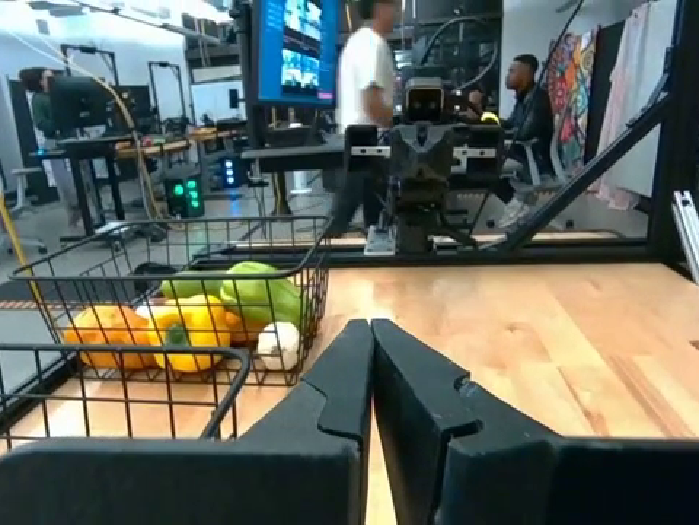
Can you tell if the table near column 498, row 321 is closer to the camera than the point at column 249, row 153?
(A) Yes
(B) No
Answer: A
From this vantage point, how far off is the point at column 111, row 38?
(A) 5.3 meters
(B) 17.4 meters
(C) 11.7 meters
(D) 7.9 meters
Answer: A
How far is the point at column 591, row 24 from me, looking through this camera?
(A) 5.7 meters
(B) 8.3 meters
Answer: A
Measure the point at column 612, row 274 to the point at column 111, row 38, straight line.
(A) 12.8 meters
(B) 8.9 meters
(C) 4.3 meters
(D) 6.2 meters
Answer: D
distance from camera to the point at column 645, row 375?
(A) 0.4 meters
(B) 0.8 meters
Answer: A
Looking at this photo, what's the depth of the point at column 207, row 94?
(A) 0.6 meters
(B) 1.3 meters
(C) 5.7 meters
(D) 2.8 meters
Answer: C
